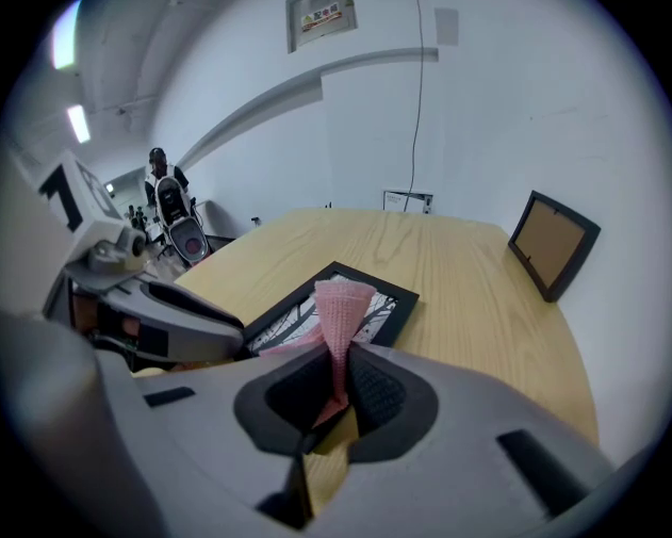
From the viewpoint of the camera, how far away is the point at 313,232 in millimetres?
329

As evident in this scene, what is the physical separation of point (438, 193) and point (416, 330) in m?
0.919

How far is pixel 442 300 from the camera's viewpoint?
14.9cm

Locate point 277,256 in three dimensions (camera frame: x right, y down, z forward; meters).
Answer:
(-0.101, -0.022, 0.266)

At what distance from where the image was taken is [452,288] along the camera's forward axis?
0.523 feet

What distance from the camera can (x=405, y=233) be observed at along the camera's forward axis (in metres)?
0.280

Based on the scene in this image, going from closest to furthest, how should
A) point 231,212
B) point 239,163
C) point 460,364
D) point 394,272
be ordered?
point 460,364, point 394,272, point 239,163, point 231,212

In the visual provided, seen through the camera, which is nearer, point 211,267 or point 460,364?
point 460,364

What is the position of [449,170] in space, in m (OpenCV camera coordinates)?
(0.588, -0.503, 0.642)

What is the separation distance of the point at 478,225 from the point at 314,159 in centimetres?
113.8

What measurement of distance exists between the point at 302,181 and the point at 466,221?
3.950 ft

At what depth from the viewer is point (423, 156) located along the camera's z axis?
2.202 ft

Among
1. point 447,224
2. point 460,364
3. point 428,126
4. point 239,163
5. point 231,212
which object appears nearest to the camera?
point 460,364

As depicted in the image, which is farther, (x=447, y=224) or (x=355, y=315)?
(x=447, y=224)

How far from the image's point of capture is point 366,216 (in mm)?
370

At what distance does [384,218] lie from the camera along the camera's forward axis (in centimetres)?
34.9

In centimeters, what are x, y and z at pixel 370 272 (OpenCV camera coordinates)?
(4.4, 0.4, 20.2)

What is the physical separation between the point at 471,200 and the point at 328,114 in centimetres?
96.4

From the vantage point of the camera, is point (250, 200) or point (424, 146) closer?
point (424, 146)

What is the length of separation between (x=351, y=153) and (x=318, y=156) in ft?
0.977

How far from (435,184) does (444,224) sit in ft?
2.095

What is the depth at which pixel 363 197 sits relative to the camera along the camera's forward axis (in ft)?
3.232

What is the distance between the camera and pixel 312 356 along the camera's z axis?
0.267 feet
